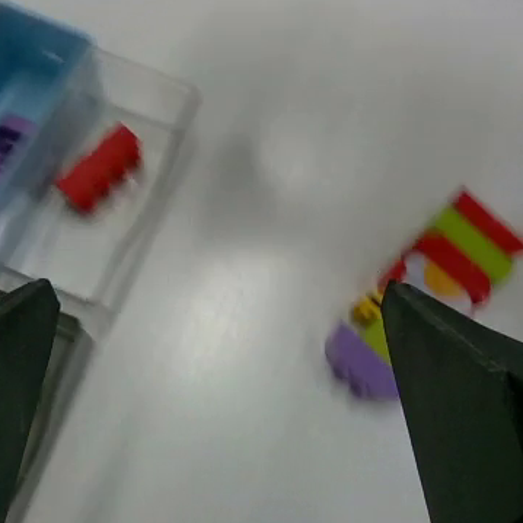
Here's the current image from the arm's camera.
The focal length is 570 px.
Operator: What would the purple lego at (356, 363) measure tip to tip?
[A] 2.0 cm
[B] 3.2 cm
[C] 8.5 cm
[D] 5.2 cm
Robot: [D]
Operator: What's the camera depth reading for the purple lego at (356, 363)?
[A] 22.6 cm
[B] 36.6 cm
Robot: [B]
